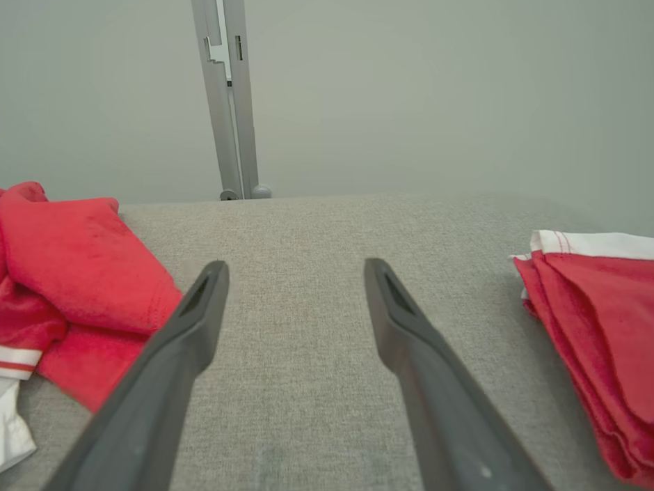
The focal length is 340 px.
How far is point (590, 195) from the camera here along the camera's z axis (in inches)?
29.19

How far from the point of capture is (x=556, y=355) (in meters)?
0.224

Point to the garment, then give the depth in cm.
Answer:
(48, 258), 19.8 cm

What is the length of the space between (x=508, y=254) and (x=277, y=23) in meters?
0.469

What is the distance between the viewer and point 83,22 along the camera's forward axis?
0.471 metres

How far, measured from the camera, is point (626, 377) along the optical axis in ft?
0.560

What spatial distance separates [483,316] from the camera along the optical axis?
0.805 ft

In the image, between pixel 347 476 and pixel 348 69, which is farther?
pixel 348 69

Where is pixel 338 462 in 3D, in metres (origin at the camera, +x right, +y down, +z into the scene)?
(0.005, 0.102, 0.163)

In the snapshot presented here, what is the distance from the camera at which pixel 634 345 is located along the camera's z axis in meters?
0.181

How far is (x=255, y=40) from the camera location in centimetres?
53.0

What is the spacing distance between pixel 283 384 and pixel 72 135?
640mm

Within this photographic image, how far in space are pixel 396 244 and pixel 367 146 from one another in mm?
385

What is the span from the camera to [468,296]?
26.0 centimetres

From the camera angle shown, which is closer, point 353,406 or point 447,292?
point 353,406

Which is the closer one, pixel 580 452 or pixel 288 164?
pixel 580 452

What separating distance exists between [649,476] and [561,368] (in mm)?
74

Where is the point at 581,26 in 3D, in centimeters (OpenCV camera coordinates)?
(39.6, -34.2, 56.3)
